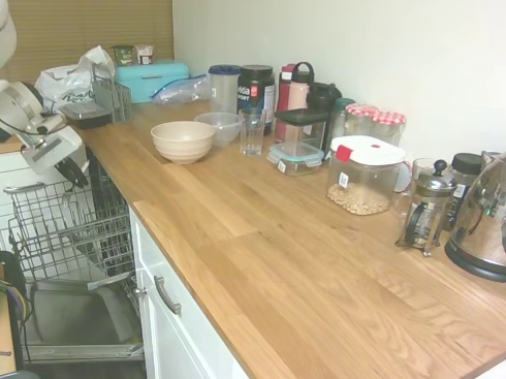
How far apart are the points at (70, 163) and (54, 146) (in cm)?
7.1
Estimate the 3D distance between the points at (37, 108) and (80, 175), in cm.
23.6
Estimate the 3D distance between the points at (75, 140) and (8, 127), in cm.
17.8
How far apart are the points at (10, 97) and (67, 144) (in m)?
0.183
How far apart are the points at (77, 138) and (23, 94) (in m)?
0.181
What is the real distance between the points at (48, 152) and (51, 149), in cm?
1.8
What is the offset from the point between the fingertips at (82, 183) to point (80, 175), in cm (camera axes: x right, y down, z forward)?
-0.2, -2.4, -1.4
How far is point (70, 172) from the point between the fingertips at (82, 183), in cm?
4.8
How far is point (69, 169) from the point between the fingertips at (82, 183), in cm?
5.7
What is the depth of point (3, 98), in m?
0.976
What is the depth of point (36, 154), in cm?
116.1
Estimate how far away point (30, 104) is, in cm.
100.3
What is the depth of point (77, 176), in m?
1.185
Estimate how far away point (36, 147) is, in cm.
112.4
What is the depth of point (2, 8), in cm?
66.0
